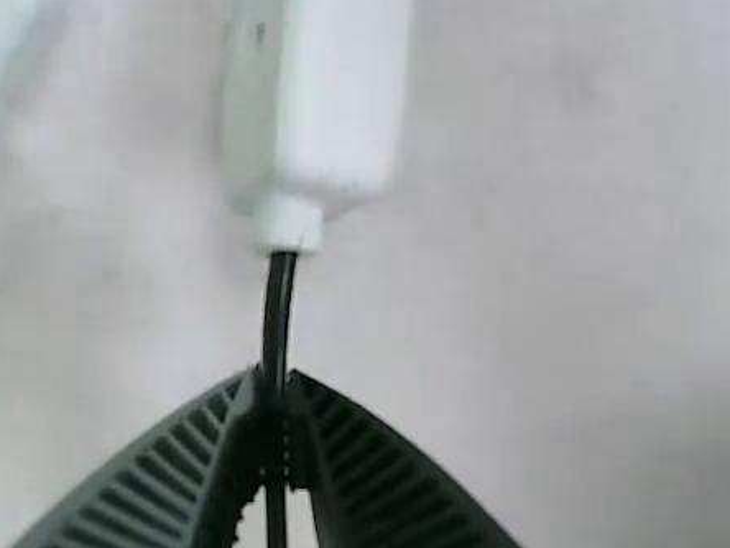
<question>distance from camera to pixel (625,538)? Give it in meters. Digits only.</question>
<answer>0.194</answer>
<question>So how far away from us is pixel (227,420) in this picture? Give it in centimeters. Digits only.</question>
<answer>11.2</answer>
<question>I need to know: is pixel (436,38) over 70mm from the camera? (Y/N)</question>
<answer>Y</answer>
